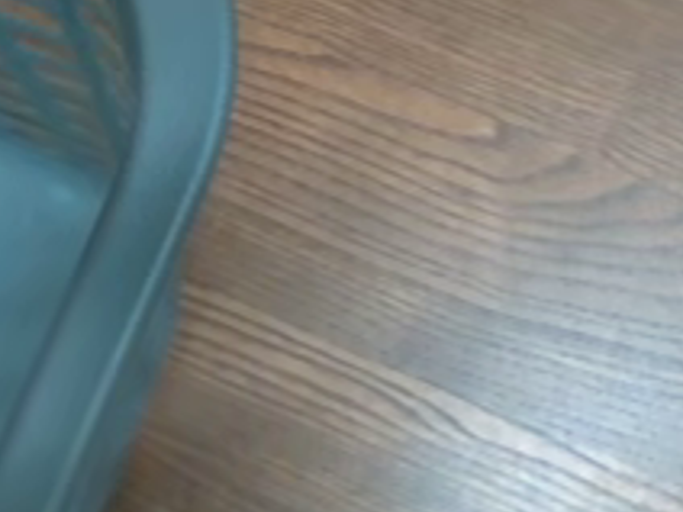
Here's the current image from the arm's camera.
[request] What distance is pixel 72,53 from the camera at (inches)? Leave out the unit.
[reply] 12.1
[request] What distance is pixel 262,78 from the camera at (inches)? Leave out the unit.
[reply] 19.0
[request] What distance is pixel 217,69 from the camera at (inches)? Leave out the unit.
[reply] 7.6
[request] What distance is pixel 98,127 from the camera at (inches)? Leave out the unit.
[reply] 14.8
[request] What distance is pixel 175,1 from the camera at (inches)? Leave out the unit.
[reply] 7.6
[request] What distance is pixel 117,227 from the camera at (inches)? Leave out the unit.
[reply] 7.4
